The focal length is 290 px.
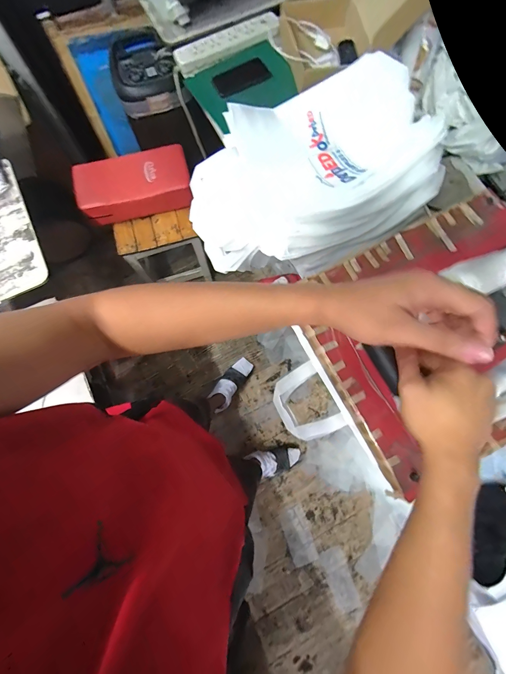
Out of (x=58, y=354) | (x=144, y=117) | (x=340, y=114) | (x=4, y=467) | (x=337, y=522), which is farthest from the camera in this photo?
(x=337, y=522)

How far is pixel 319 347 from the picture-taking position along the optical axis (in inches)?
19.86

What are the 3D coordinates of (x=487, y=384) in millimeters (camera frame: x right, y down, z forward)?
(220, 45, 272)

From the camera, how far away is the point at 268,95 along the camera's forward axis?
0.881 meters

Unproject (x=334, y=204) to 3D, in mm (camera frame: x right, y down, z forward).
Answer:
(168, -274, 599)

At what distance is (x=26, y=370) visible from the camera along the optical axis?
24.4cm

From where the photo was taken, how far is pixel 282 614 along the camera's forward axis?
1.233 metres

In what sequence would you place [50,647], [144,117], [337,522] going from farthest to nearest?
[337,522]
[144,117]
[50,647]

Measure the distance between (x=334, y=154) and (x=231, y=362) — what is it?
0.988 m

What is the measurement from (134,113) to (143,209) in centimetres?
31.4

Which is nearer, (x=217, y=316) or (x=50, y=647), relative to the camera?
(x=50, y=647)

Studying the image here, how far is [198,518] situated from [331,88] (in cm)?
85.3

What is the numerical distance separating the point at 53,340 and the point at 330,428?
0.472 metres

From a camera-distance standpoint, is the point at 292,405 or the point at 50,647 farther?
the point at 292,405

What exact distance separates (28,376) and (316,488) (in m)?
1.343

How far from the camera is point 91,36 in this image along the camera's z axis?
1.184 metres

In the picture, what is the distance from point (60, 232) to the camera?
1386 mm

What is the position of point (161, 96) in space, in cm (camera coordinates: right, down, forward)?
(-30.7, -81.2, 97.7)

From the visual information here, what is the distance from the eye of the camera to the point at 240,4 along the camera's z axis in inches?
35.83

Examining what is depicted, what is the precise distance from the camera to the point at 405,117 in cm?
66.7

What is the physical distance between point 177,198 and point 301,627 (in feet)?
5.865

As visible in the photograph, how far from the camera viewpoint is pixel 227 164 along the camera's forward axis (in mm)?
622

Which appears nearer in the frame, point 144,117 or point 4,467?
point 4,467
